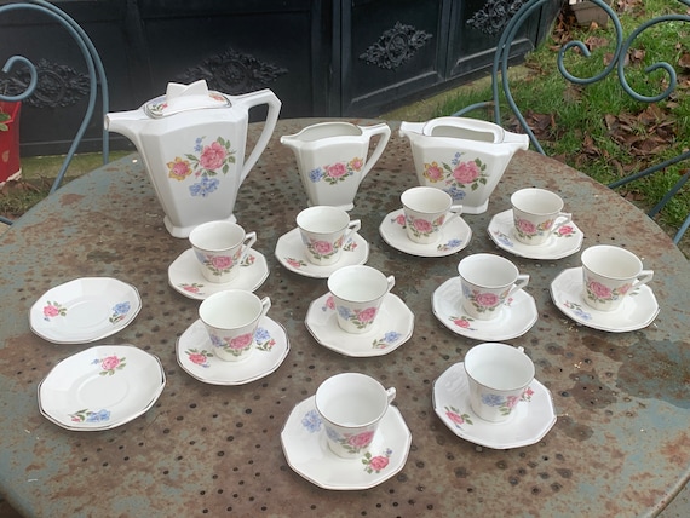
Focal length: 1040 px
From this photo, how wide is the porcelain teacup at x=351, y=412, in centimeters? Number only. 6.7
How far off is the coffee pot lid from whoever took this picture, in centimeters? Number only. 122.1
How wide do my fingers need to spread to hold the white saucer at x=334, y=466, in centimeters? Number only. 11.9
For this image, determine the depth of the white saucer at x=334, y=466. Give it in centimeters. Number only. 98.5
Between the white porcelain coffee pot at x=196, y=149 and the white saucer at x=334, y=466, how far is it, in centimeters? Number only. 43.8
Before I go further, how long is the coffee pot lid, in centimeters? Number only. 9.7
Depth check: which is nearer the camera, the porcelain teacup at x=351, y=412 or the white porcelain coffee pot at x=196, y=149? porcelain teacup
